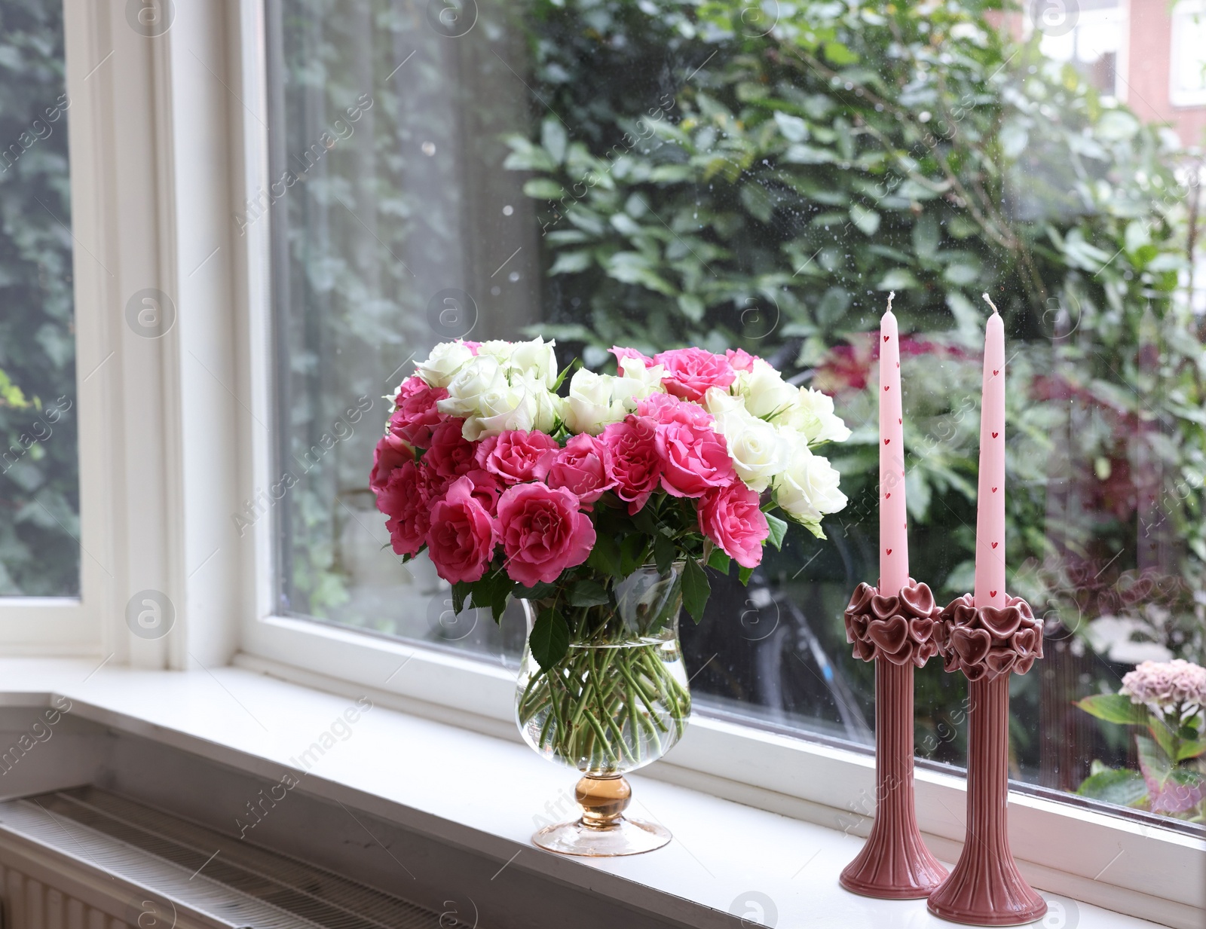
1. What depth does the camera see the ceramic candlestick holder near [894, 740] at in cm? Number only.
122
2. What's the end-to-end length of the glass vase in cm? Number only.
22
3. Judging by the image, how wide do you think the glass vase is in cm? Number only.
14
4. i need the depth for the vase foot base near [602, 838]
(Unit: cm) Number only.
136
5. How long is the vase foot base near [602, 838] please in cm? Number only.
12
